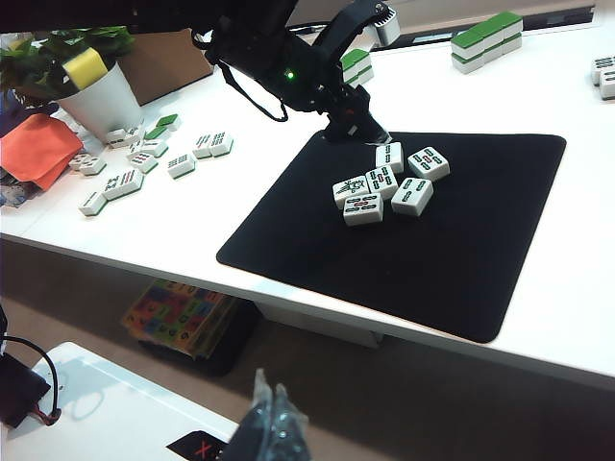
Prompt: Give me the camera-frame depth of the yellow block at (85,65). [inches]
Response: 35 inches

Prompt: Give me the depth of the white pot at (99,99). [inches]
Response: 37 inches

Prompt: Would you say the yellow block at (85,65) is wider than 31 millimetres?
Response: yes

